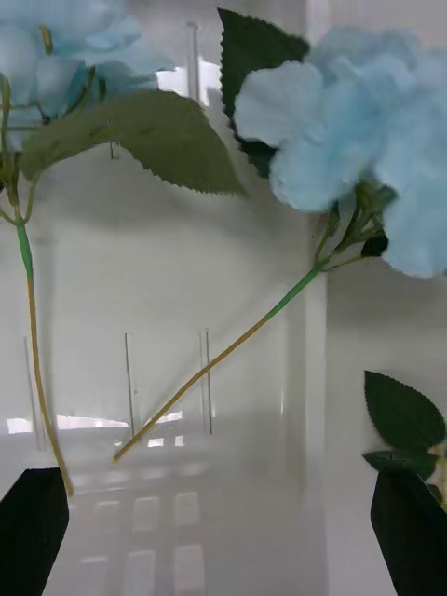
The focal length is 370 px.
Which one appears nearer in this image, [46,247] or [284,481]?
[46,247]

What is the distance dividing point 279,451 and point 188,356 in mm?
96

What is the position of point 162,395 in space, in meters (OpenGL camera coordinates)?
(-0.038, -0.063, -0.237)

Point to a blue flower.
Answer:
(372, 177)

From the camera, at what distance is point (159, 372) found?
0.235 meters

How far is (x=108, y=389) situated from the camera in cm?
23.3

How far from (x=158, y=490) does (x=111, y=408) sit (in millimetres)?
62

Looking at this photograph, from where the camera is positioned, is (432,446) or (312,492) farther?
(432,446)

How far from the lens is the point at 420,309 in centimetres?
25.7

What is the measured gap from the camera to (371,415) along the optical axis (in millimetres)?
264

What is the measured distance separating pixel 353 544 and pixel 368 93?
0.308m

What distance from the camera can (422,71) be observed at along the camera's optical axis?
0.436 feet

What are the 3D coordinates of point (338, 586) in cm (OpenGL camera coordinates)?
(9.2, -22.7, -28.4)

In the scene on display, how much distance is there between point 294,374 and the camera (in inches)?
9.18

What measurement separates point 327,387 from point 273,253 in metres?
0.104

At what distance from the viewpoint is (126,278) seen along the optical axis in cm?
22.5

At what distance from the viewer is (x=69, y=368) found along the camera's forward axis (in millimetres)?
229
